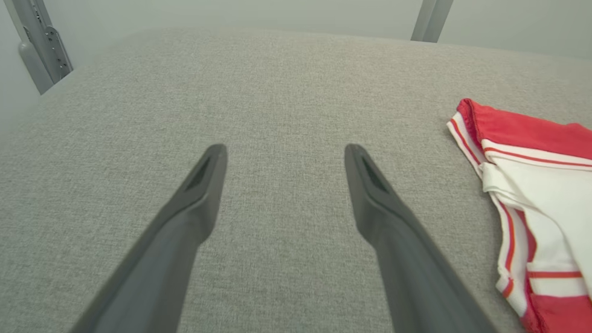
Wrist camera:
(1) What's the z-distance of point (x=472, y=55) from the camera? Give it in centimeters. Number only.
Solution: 42.2
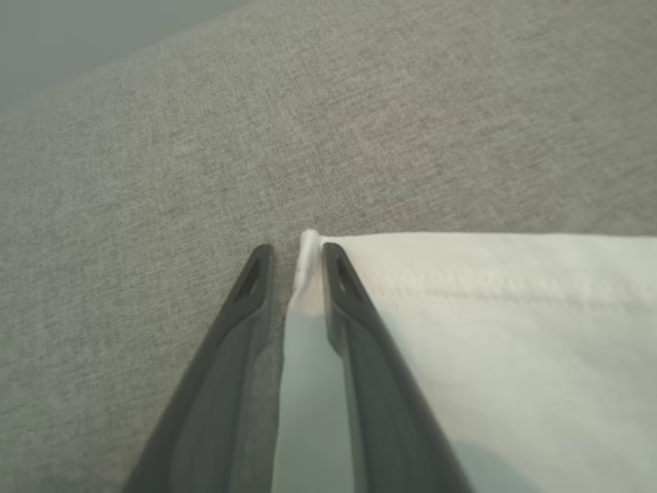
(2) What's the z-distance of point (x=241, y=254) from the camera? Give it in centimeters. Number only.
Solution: 10.3
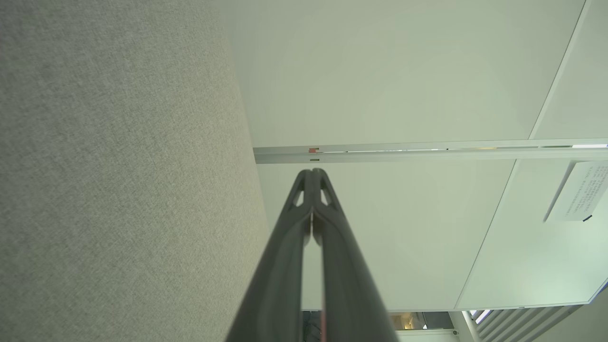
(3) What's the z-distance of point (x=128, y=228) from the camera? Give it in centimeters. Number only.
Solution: 17.7
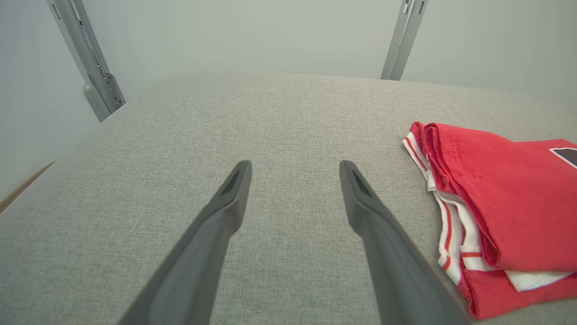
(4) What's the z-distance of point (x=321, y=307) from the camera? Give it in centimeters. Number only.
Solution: 15.2
